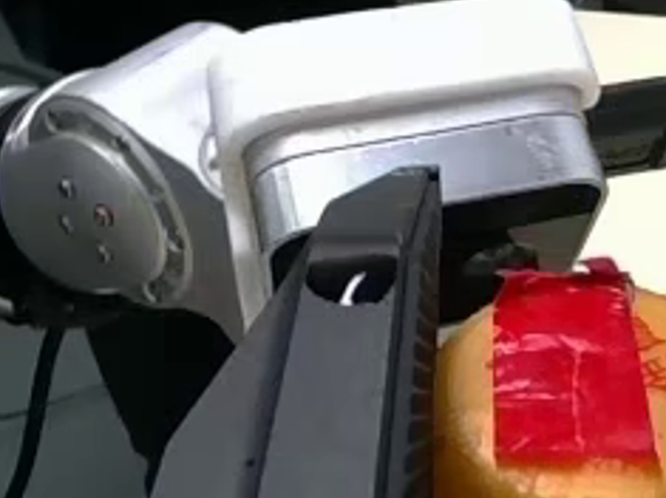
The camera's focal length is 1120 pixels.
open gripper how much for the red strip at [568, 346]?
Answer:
1.2 cm
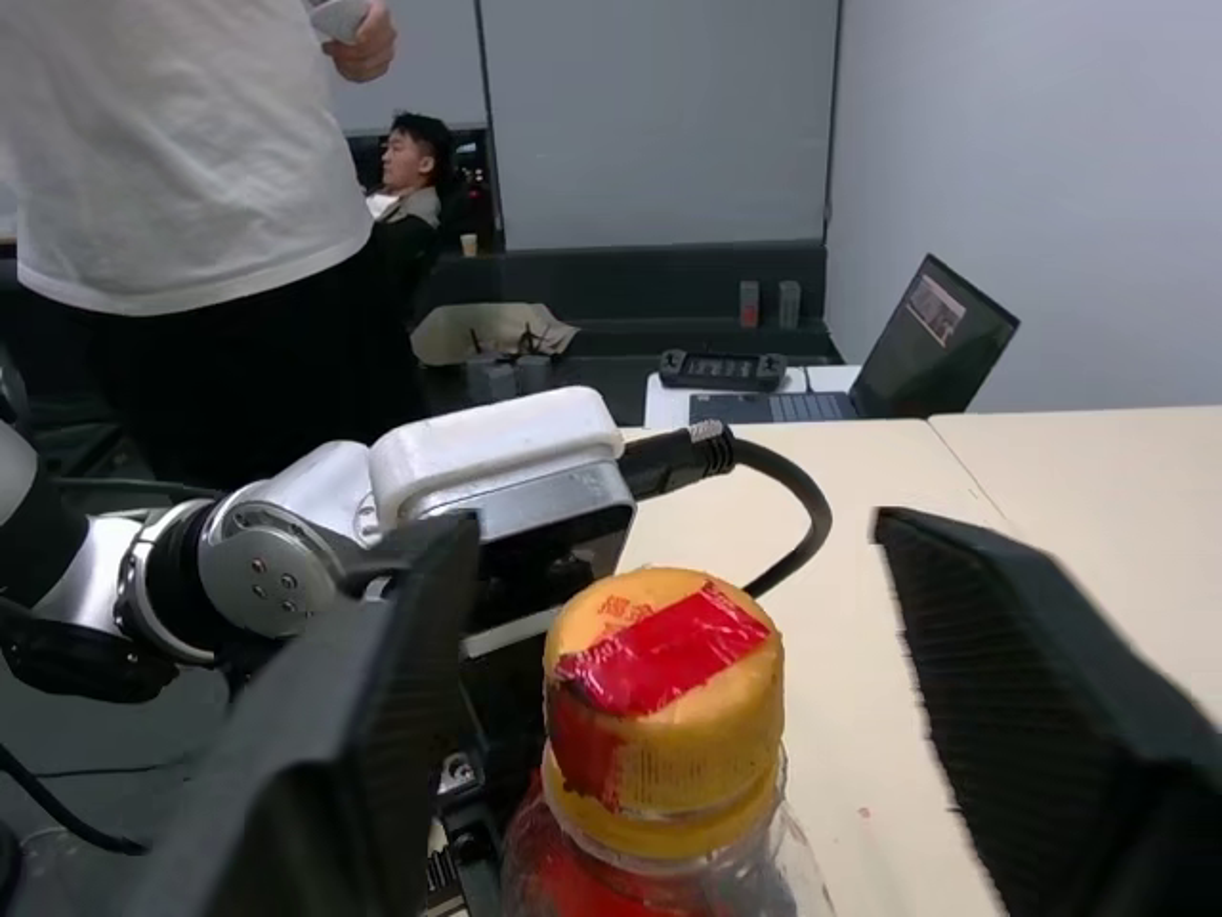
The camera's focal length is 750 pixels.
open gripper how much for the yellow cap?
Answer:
2.9 cm
